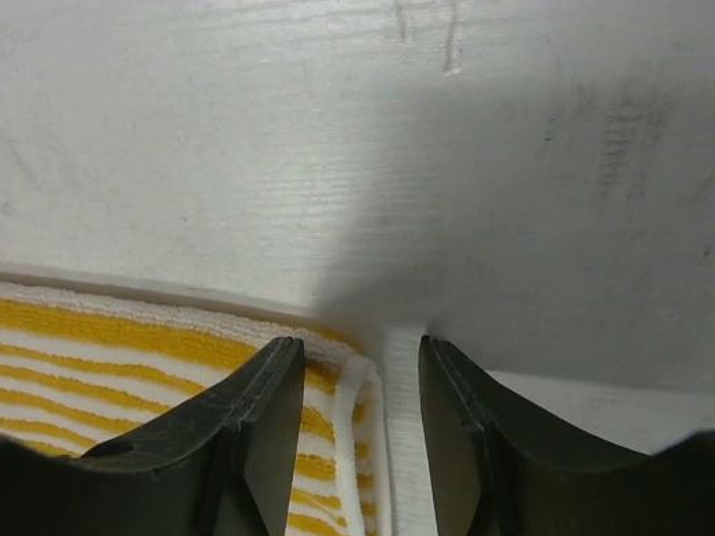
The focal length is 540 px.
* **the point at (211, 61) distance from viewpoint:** 12.5 cm
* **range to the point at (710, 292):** 11.7 cm
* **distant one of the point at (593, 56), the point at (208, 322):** the point at (208, 322)
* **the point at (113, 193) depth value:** 15.4 cm
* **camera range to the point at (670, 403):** 13.4 cm
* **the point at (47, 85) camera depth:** 14.2 cm
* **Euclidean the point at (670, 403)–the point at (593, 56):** 8.8 cm
